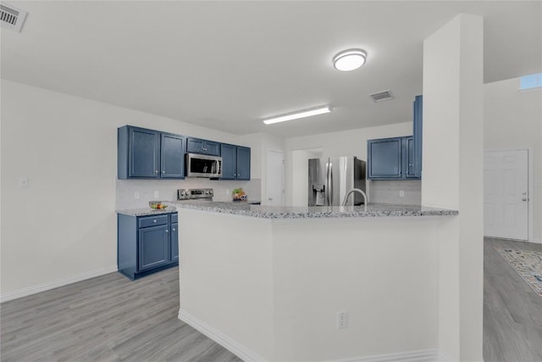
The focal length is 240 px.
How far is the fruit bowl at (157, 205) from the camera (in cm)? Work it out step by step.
Edges: (149, 205), (167, 205)
Physical size ≈ 28.9 cm
Size in the image = 167 - 149 = 18 px
Distance = focal length * physical size / size in the image = 240 * 28.9 / 18 = 385.3 cm
